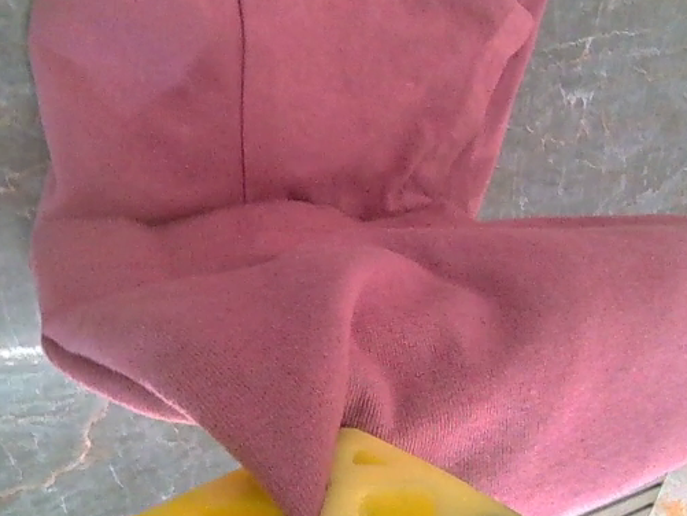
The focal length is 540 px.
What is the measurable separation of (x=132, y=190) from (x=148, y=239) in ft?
0.06

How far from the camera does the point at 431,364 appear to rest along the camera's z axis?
116mm

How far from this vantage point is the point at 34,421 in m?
0.20

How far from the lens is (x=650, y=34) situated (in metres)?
0.35

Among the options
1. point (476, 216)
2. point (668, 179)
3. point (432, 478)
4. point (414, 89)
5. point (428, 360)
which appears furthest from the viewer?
point (668, 179)

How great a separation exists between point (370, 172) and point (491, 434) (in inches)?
5.74

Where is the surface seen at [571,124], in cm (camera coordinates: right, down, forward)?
(13.6, -8.0, 33.2)

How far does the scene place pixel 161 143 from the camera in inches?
7.38

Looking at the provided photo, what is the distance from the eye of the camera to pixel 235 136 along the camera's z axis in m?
0.20

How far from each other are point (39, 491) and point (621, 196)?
39.5 cm

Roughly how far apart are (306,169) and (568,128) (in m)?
0.19

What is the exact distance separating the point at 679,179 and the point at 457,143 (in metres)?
0.26

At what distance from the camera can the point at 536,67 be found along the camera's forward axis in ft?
0.98

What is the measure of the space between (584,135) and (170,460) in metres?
0.30

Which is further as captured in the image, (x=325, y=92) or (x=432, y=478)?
(x=325, y=92)

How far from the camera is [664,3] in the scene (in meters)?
0.34

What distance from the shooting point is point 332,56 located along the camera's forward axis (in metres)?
0.22

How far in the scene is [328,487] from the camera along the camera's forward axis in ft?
0.24

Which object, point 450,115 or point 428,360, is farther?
point 450,115

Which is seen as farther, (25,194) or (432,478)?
(25,194)

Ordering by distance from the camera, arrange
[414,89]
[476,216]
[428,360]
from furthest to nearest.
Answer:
1. [476,216]
2. [414,89]
3. [428,360]

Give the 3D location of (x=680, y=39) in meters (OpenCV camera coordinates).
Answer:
(0.221, -0.144, 0.367)

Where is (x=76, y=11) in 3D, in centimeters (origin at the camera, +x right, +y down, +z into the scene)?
(-8.2, -7.6, 16.1)
